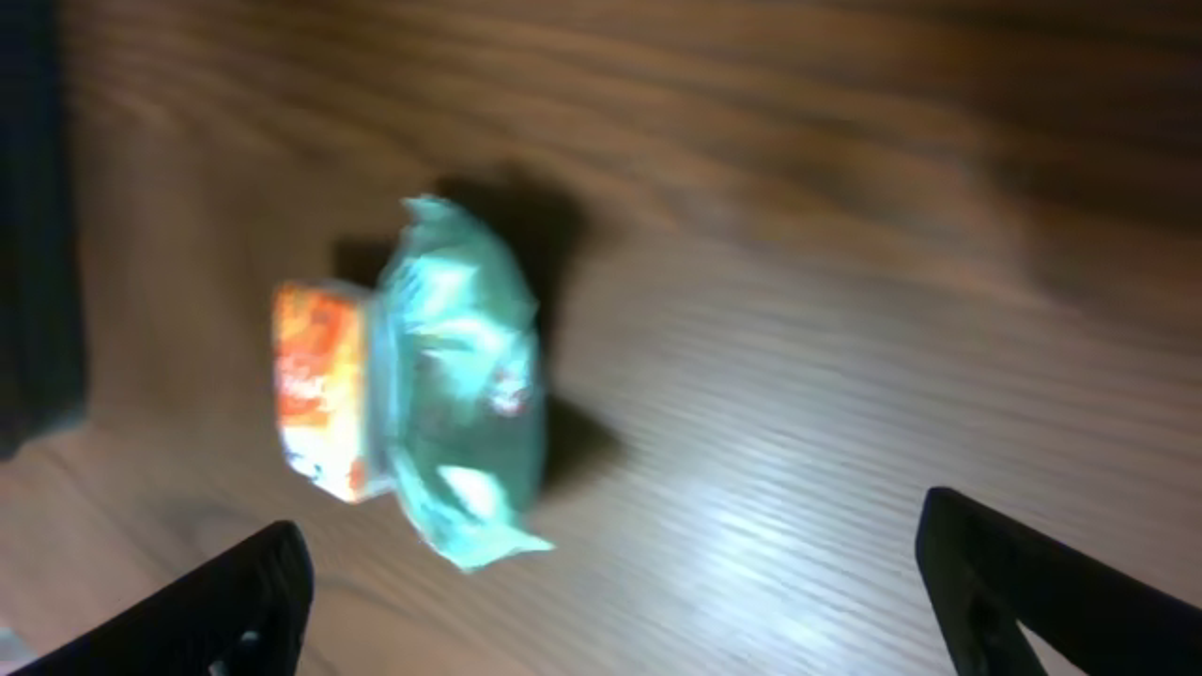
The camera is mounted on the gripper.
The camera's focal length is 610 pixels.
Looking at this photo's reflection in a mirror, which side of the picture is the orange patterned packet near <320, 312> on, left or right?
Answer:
right
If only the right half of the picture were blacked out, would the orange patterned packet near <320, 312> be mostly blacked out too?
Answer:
no
